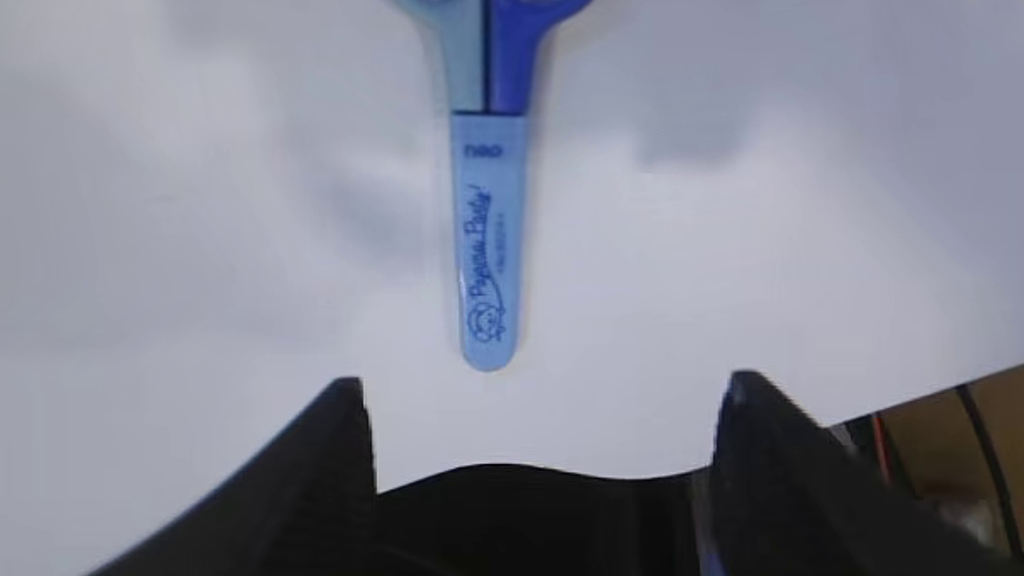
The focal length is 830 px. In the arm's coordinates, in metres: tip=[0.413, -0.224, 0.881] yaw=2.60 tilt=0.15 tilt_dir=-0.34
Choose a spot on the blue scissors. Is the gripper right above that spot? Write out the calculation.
Blue scissors: pixel (495, 102)
Going straight down, the gripper lands at: (586, 168)
Offset right in the picture ≈ -0.021 m
Offset up in the picture ≈ 0.018 m
Picture right, in the arm's axes = (cos(yaw), sin(yaw)) = (cos(2.60), sin(2.60)) = (-0.857, 0.516)
Picture up, in the arm's axes = (-sin(yaw), cos(yaw)) = (-0.516, -0.857)
Move = offset right · picture right + offset up · picture up = -0.021 · (-0.857, 0.516) + 0.018 · (-0.516, -0.857) = (0.009, -0.026) m
Target = tip + move = (0.413, -0.224) + (0.009, -0.026) = (0.422, -0.250) m
Distance to move = √(0.009² + (-0.026)²) = 0.028 m
Lined up (within 0.02 m)? 0.028 ≥ 0.02, so no
